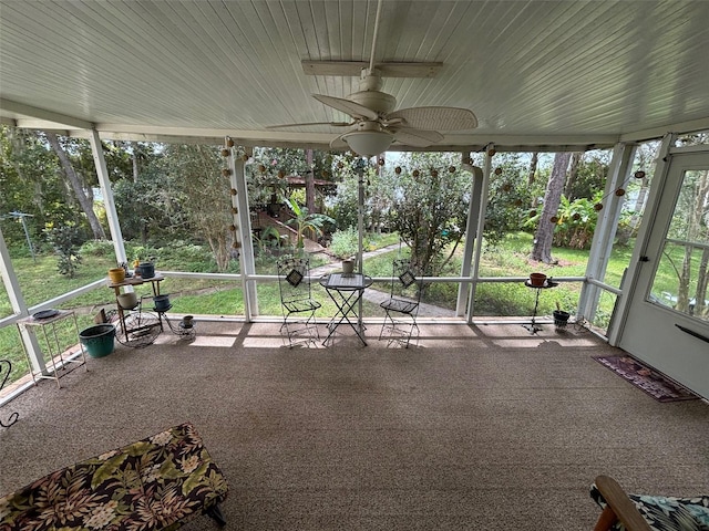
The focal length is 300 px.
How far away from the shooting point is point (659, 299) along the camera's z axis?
10.5 feet

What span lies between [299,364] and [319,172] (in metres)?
3.19

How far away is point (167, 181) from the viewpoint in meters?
4.51

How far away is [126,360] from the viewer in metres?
3.25

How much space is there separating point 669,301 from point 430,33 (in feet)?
12.1

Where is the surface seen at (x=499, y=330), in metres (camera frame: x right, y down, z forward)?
(1.97, 0.88, 4.11)

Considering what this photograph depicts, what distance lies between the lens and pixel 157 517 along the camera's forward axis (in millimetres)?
1390

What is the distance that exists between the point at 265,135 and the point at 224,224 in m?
1.67

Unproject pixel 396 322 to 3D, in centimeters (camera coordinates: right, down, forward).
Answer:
(59, 81, 429)

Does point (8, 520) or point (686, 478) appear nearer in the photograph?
point (8, 520)

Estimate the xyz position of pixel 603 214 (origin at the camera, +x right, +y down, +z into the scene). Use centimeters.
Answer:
(324, -67, 392)

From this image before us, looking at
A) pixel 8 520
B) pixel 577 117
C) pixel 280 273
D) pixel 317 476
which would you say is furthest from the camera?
pixel 280 273

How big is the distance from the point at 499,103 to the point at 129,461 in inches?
133

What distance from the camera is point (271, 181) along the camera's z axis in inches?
177

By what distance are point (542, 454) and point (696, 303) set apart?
2.27 metres

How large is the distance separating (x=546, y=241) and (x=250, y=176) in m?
4.90

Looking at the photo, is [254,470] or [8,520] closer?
[8,520]

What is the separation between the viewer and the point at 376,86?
1490 mm

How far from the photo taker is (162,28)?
1323 mm

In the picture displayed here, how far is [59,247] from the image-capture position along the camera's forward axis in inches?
154

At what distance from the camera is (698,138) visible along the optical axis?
287 centimetres

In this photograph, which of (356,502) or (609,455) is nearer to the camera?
(356,502)

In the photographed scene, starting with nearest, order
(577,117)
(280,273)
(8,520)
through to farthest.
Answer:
1. (8,520)
2. (577,117)
3. (280,273)
